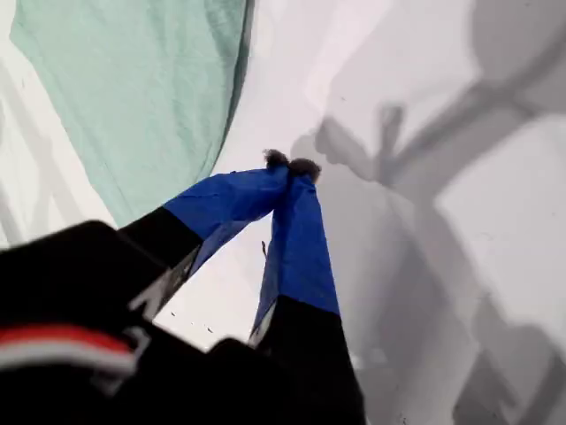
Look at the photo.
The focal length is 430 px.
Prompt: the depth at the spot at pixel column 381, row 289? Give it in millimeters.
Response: 185mm

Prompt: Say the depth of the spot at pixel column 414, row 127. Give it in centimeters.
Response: 16.5cm

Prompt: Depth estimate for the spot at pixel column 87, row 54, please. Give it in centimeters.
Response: 30.9cm

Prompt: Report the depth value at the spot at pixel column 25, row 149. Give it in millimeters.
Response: 414mm

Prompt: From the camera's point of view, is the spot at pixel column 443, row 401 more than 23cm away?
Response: no

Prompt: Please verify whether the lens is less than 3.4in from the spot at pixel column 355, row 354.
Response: no

